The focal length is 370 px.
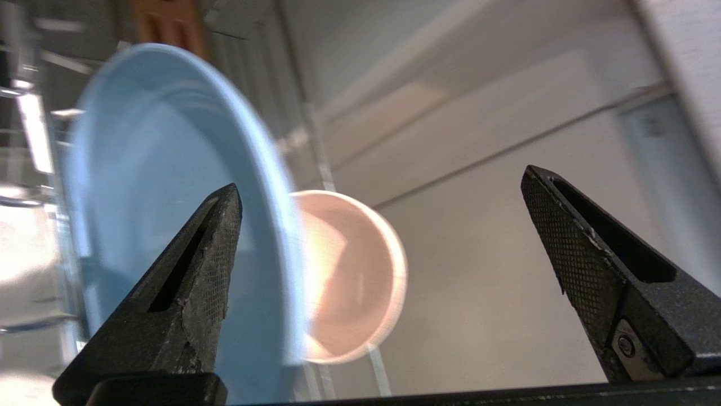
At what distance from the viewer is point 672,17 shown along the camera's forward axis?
0.219 m
